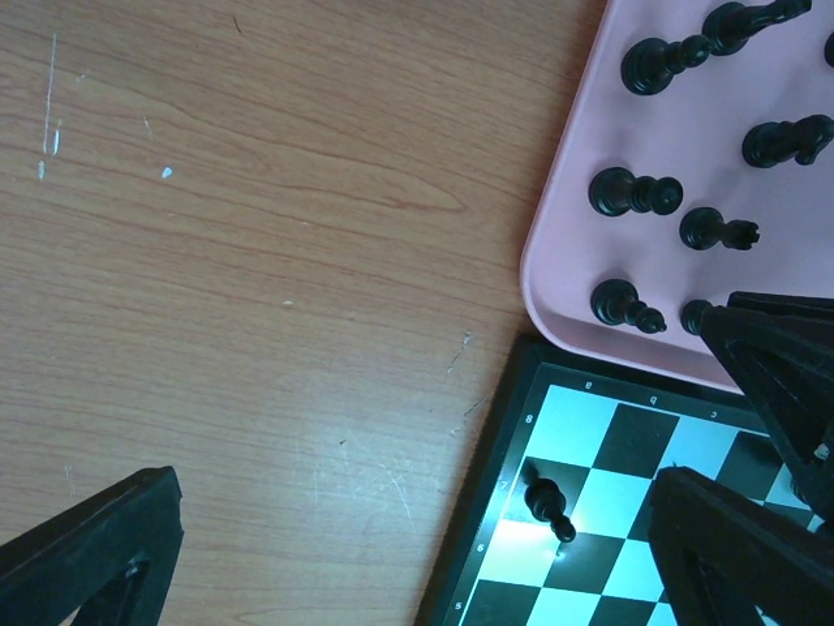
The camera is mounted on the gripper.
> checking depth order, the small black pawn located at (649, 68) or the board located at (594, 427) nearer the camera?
the small black pawn
